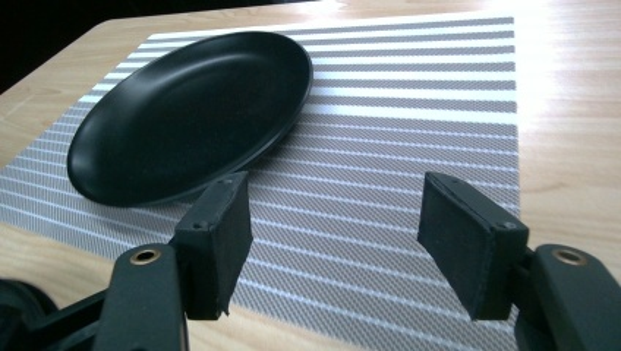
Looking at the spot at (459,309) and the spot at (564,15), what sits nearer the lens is the spot at (459,309).
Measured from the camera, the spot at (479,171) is 18.7 cm away.
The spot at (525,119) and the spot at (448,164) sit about 6.0 cm from each other.
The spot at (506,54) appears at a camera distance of 24.5 cm.
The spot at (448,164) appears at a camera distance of 19.5 cm.
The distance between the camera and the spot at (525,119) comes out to 20.2 cm.
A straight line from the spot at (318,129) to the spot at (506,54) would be 15.7 cm long.
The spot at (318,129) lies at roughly 24.4 cm from the camera.
